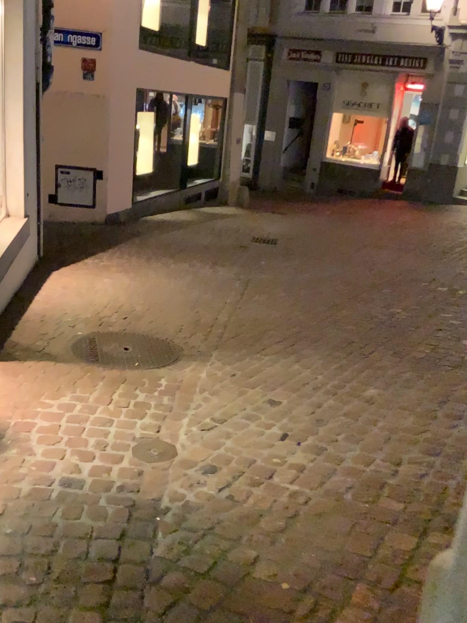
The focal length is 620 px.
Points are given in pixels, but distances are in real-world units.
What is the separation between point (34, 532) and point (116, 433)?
77 cm

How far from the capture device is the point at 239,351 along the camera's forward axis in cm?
395

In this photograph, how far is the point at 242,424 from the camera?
9.63 feet

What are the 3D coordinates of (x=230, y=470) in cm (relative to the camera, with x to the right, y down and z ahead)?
(-1, 65, 252)

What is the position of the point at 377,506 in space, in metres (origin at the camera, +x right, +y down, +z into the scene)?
(0.52, 0.71, 2.26)

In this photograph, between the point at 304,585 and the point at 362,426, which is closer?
the point at 304,585

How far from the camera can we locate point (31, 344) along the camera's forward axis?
3730 mm

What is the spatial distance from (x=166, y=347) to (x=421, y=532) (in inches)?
85.1

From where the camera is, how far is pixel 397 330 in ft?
14.5

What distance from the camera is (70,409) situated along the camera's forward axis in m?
2.94

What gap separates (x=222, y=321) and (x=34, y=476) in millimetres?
2373

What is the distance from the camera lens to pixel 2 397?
2979 millimetres

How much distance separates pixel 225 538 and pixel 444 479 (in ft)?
3.01

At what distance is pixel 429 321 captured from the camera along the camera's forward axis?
4.61 meters

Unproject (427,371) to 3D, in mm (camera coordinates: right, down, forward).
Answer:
(1125, 348, 3607)

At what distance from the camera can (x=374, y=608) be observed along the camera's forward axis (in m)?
1.76

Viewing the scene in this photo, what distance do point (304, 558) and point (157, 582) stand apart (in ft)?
1.52

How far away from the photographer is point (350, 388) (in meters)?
3.38

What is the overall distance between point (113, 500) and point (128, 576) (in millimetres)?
416
